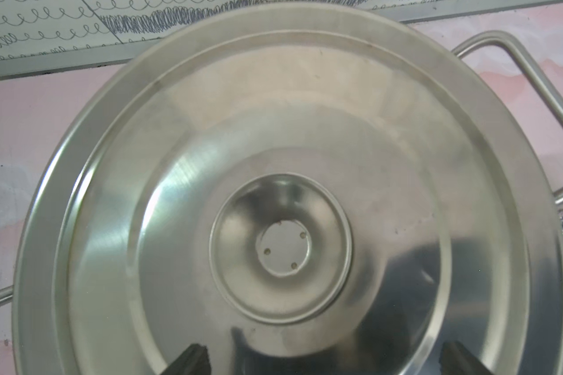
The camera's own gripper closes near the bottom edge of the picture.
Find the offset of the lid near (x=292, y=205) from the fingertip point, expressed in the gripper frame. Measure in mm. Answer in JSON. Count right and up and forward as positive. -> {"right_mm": -14, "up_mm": 22, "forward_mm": 54}
